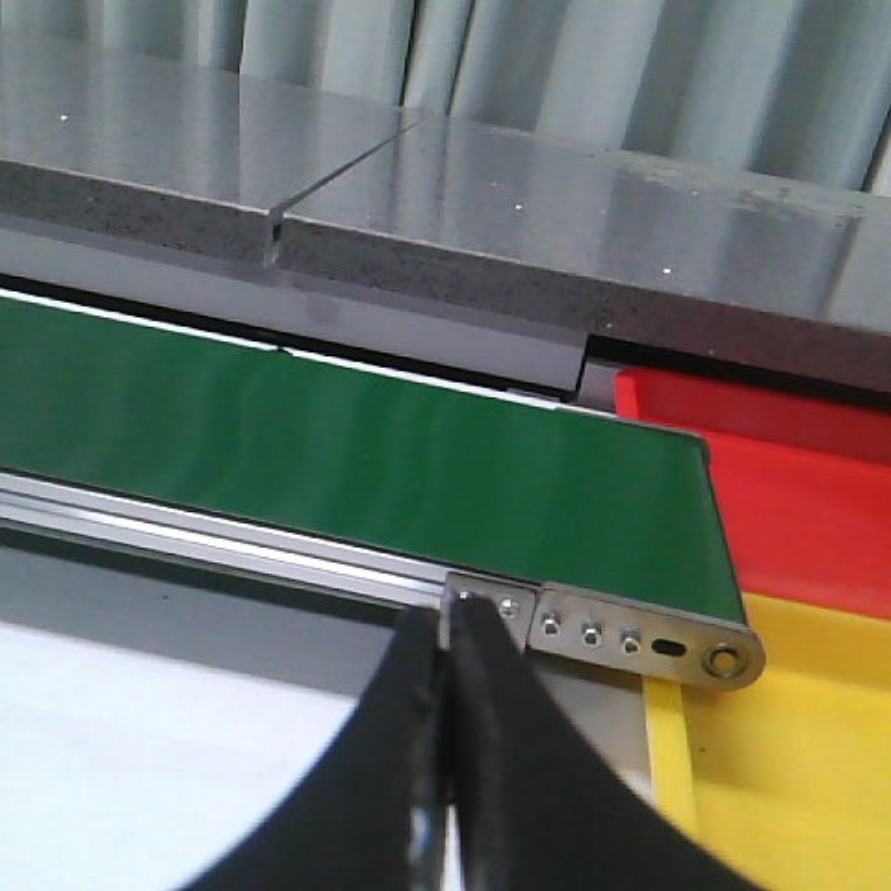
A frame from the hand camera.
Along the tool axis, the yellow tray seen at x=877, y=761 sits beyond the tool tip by 20.0 cm.
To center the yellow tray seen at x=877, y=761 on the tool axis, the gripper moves 17.0 cm to the right and 18.4 cm down.
